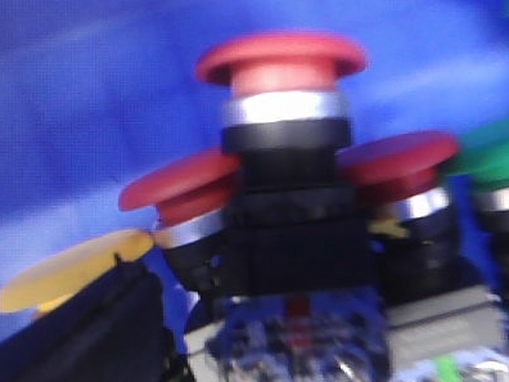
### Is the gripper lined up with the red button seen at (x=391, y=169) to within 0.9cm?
nope

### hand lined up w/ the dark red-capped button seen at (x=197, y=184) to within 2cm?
nope

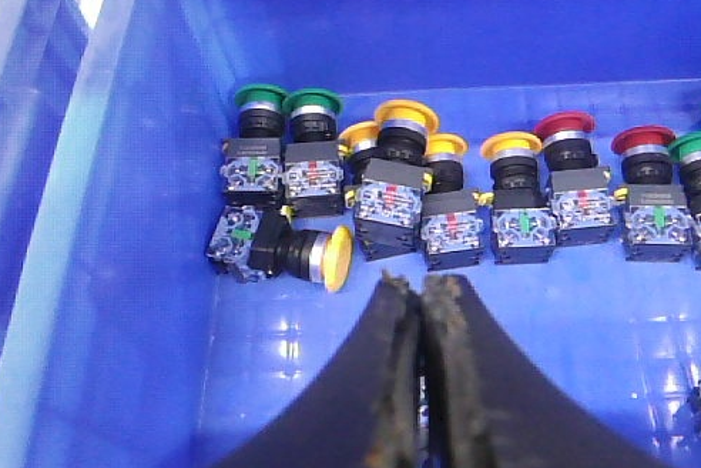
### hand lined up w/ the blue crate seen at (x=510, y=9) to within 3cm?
nope

